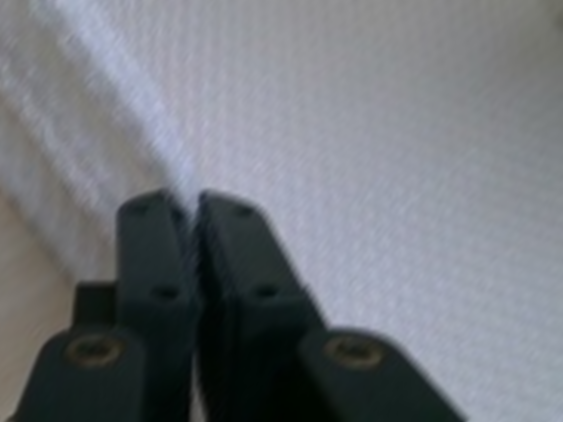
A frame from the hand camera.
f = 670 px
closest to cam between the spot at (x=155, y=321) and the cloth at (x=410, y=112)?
spot at (x=155, y=321)
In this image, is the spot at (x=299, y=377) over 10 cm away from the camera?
no
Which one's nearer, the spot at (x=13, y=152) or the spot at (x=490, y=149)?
spot at (x=13, y=152)
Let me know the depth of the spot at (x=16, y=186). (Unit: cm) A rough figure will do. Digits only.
11
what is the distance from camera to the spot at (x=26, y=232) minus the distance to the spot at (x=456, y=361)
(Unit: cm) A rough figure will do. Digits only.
-4
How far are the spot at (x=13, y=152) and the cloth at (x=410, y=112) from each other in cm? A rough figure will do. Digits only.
11
